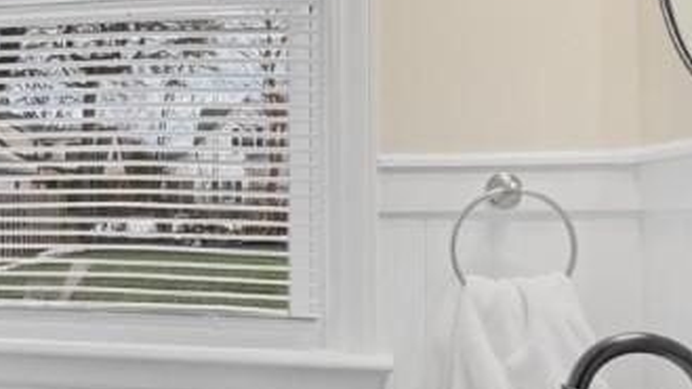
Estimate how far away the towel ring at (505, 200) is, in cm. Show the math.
Edge pixels: (448, 242), (578, 242)
Physical size ~ 18.8 cm
Apparent size = 578 - 448 = 130 px
Focal length ~ 900 px
Distance = focal length * physical size / apparent size = 900 * 18.8 / 130 = 130.2 cm
